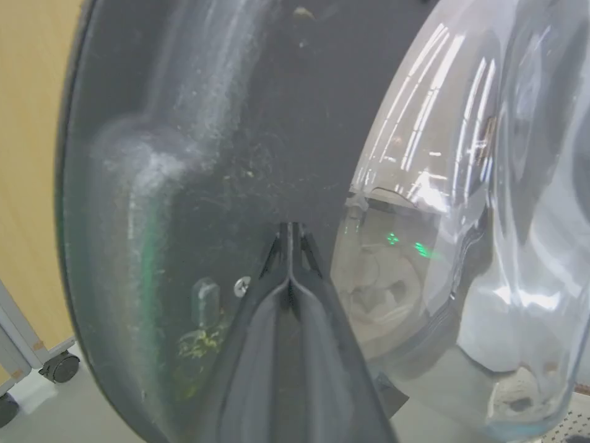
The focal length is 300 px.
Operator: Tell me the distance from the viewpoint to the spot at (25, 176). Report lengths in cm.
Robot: That's 43.7 centimeters.
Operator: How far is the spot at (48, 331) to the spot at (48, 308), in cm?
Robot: They're about 5.5 centimeters apart.
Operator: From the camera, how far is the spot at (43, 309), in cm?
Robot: 54.2 centimeters.
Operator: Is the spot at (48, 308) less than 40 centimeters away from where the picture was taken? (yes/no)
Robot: no
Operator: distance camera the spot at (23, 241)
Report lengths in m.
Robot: Maybe 0.471 meters.
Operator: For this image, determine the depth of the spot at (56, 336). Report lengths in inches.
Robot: Somewhere near 23.0 inches.
